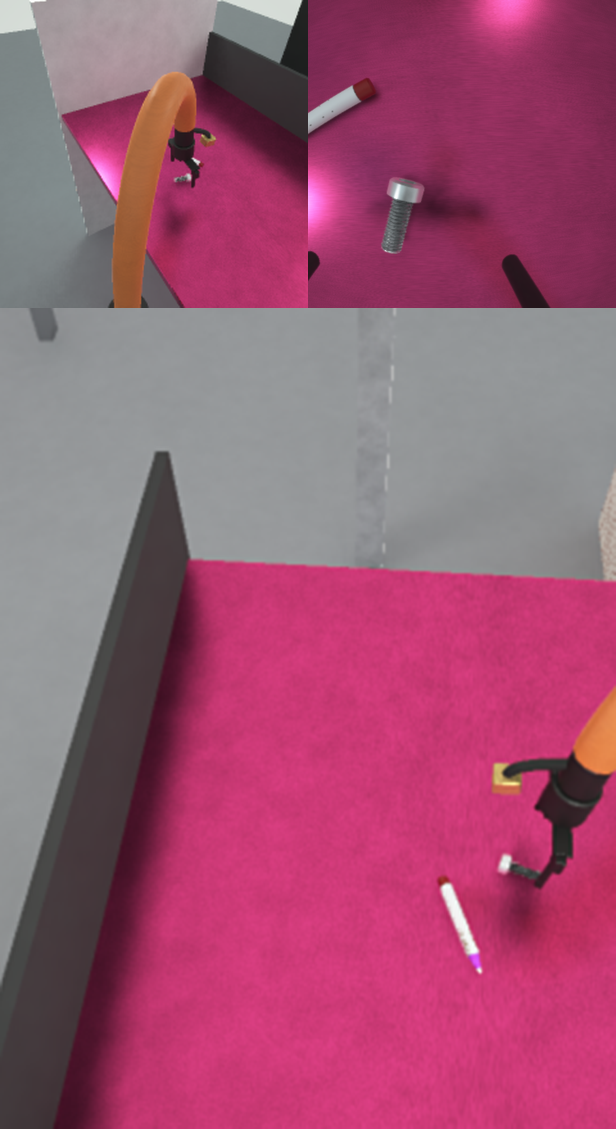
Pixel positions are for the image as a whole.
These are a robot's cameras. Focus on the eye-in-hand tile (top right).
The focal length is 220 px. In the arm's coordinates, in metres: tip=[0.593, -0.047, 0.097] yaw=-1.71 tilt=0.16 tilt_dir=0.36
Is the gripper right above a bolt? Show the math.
Bolt: pixel (400, 211)
Where the gripper would land: (419, 231)
Gap right in the picture ≈ -0.011 m
Gap up in the picture ≈ 0.020 m
Picture right, in the arm's axes = (cos(yaw), sin(yaw)) = (cos(-1.71), sin(-1.71)) = (-0.139, -0.990)
Picture up, in the arm's axes = (-sin(yaw), cos(yaw)) = (0.990, -0.139)
Move = gap right · picture right + gap up · picture up = -0.011 · (-0.139, -0.990) + 0.020 · (0.990, -0.139) = (0.021, 0.008) m
Goal = tip + move = (0.593, -0.047) + (0.021, 0.008) = (0.614, -0.039) m
Distance to move = √(0.021² + 0.008²) = 0.022 m
Lined up (within 0.02 m)? 0.022 ≥ 0.02, so no
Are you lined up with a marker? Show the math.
Marker: pixel (318, 117)
Where the gripper would land: (419, 231)
Gap right in the picture ≈ -0.077 m
Gap up in the picture ≈ 0.089 m
Picture right, in the arm's axes = (cos(yaw), sin(yaw)) = (cos(-1.71), sin(-1.71)) = (-0.139, -0.990)
Picture up, in the arm's axes = (-sin(yaw), cos(yaw)) = (0.990, -0.139)
Move = gap right · picture right + gap up · picture up = -0.077 · (-0.139, -0.990) + 0.089 · (0.990, -0.139) = (0.099, 0.064) m
Goal = tip + move = (0.593, -0.047) + (0.099, 0.064) = (0.692, 0.017) m
Distance to move = √(0.099² + 0.064²) = 0.118 m
Lined up (within 0.02 m)? 0.118 ≥ 0.02, so no
